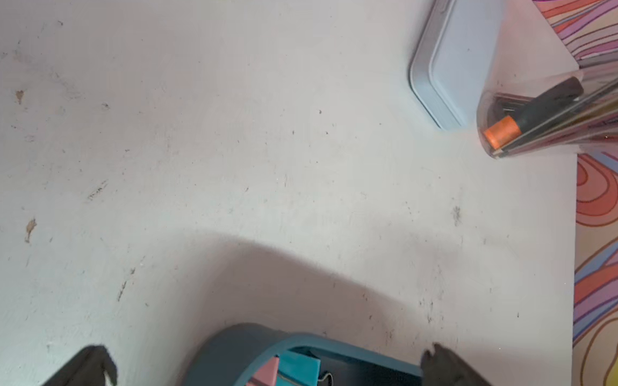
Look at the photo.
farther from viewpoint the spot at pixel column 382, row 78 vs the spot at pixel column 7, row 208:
the spot at pixel column 382, row 78
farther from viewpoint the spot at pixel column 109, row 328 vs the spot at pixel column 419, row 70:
the spot at pixel column 419, row 70
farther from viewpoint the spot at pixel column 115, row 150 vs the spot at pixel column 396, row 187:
the spot at pixel column 396, row 187
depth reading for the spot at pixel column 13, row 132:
15.8 cm
